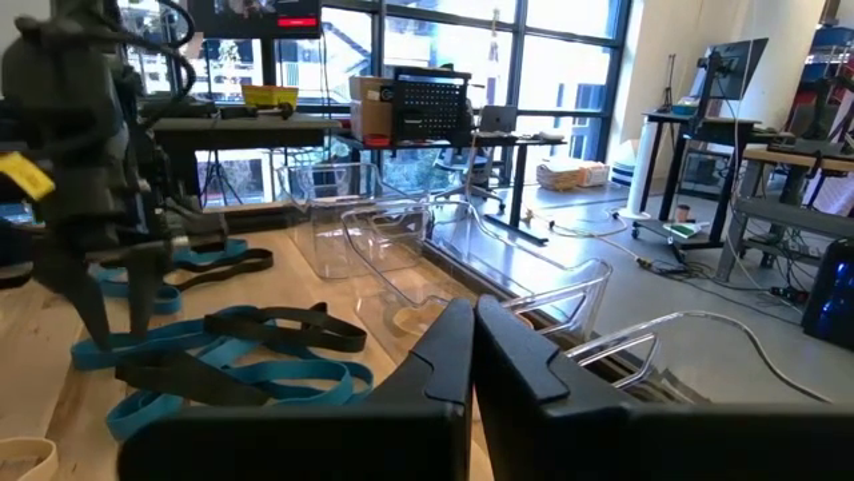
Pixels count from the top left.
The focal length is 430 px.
Q: how far left or right do the fingers have to go to be in line with the yellow tag at pixel (36,178)
I need it in inches. Leave out the unit. Count right as positive.
A: -11
Q: Along the direction of approach, how far does the yellow tag at pixel (36,178) lie ahead of the tips, in inches? Leave out the unit.
A: 7
